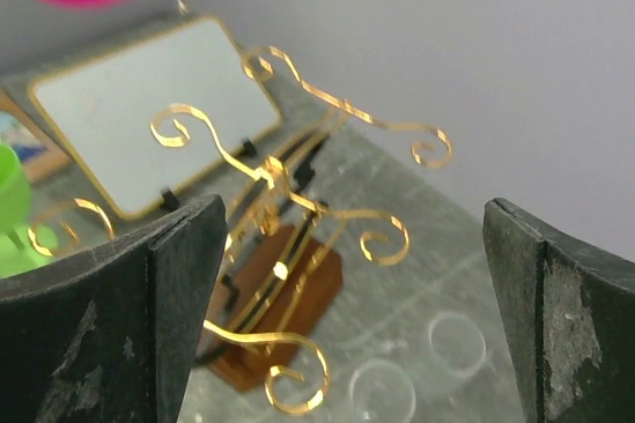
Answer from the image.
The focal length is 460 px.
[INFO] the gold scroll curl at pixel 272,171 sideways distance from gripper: Left by 3.1 inches.
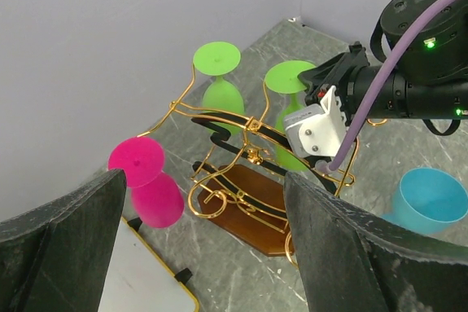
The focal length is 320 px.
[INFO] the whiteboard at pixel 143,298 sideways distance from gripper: Left by 4.1 inches.
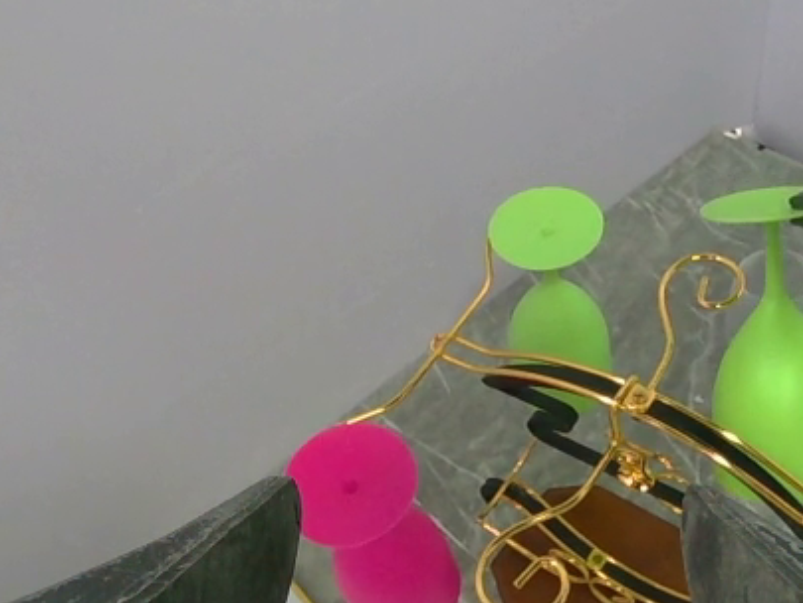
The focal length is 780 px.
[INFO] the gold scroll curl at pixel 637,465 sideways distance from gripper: Right by 3.2 inches.
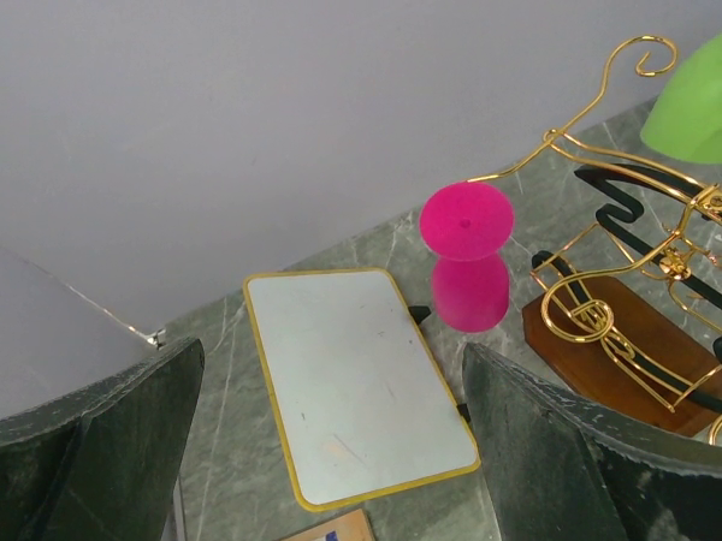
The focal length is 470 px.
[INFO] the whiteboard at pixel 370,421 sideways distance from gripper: Right by 1.3 inches.
